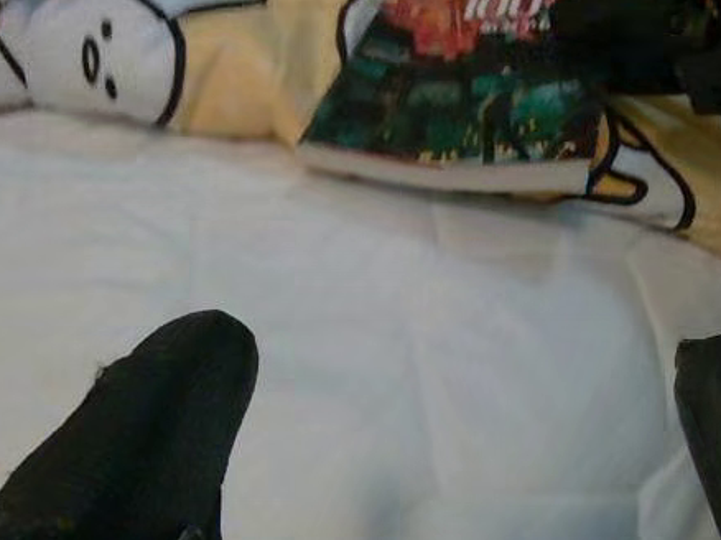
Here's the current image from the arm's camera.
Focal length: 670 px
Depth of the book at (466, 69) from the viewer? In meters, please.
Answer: 0.350 meters
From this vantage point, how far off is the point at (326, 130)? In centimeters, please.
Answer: 33.7 centimeters
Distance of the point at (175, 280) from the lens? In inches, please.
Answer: 12.4 inches
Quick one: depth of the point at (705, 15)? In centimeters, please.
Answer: 26.3 centimeters
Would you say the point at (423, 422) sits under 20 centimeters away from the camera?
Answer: nope
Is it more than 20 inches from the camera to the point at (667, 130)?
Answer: nope
